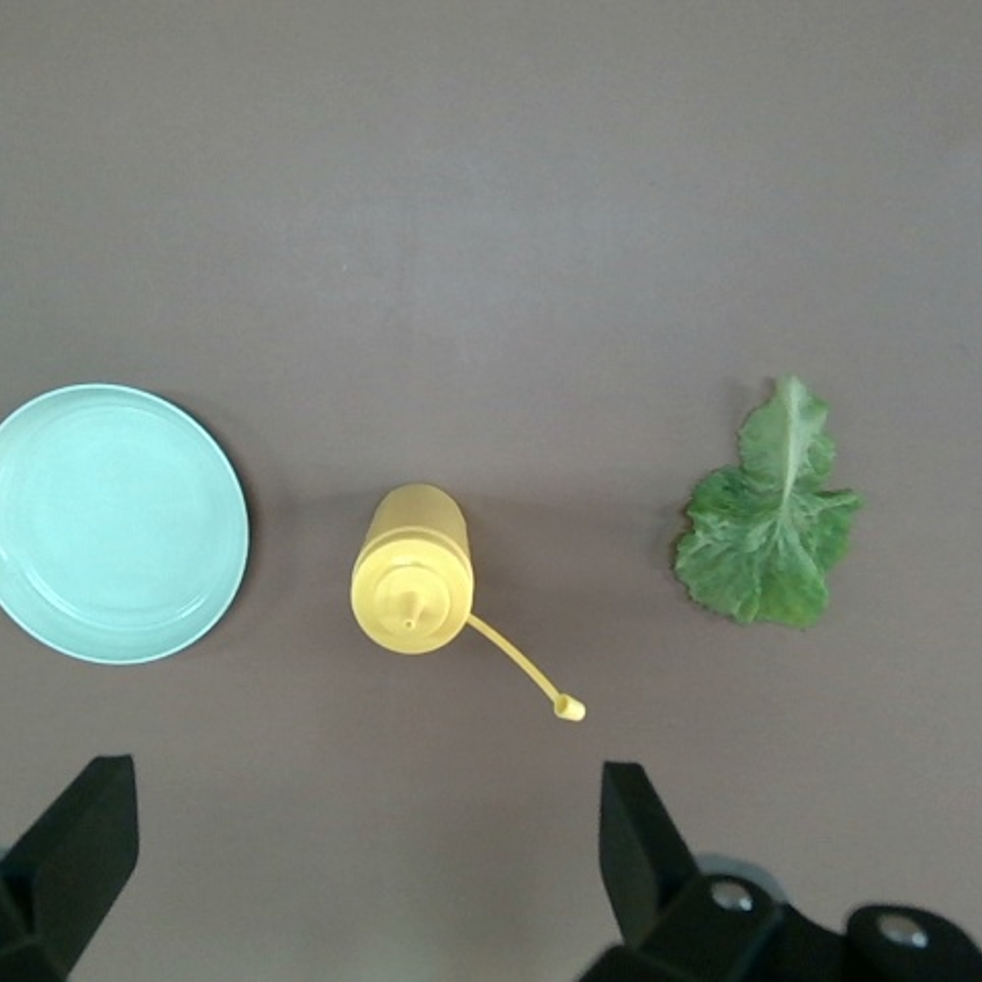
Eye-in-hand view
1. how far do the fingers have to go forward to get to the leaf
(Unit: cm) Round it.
Approximately 37cm.
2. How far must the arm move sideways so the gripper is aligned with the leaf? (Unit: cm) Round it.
24cm right.
